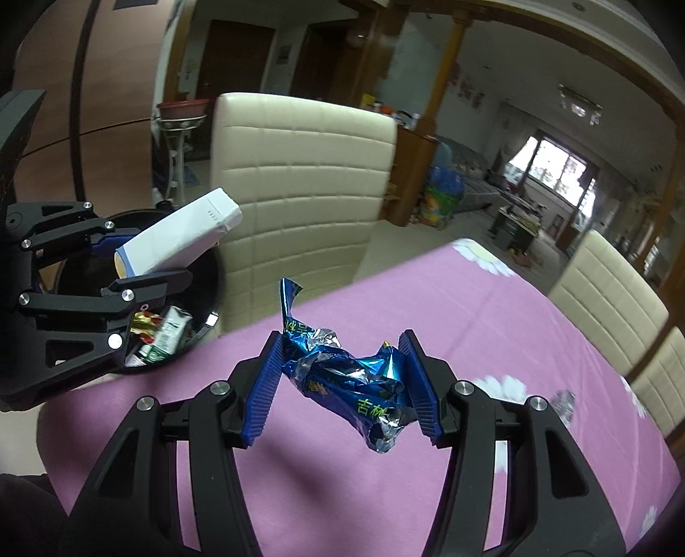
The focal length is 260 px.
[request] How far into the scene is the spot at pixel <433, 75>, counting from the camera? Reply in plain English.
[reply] 2.17 m, roughly.
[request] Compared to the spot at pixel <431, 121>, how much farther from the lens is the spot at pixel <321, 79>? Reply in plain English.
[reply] Depth difference is 0.96 m.
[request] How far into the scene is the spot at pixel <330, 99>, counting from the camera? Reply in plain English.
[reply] 2.31 m from the camera.
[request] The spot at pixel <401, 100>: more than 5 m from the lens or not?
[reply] No
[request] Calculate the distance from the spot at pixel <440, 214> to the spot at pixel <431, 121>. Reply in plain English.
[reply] Somewhere around 0.95 m.
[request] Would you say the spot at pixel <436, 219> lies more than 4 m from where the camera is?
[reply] No
